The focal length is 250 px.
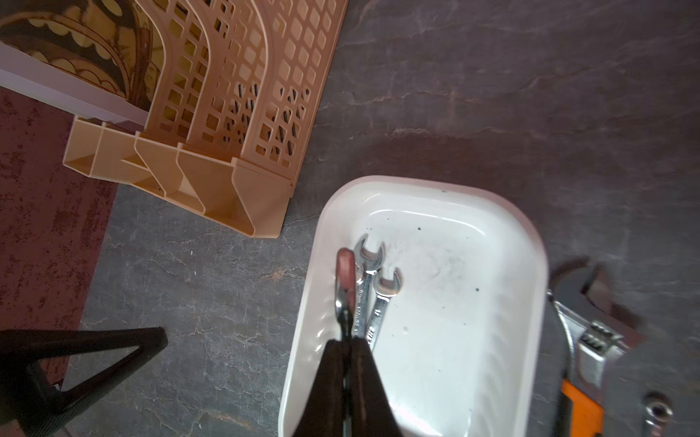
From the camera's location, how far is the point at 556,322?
0.195 m

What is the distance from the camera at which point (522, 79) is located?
0.748ft

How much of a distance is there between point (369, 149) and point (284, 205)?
0.385 ft

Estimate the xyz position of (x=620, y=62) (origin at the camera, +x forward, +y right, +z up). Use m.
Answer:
(0.202, 0.227, 0.117)

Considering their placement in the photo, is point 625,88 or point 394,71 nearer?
point 625,88

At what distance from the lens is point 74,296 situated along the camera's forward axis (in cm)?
46.8

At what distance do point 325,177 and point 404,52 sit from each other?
0.518 ft

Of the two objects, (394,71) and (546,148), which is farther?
(394,71)

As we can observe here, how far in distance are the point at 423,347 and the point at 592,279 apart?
0.140 m

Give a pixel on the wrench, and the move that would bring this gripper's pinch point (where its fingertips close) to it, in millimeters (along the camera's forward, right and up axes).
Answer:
(345, 287), offset (-2, -1, 25)

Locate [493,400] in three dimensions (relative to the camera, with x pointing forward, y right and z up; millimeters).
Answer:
(182, 110, -128)

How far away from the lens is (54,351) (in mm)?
141

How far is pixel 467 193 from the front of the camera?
17.2cm

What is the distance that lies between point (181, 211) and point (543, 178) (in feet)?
1.510

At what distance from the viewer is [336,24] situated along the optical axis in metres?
0.302

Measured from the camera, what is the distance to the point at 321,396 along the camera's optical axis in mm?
67

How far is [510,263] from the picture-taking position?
18.8 cm

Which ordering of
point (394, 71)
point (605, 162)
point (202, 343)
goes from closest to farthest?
point (605, 162), point (394, 71), point (202, 343)
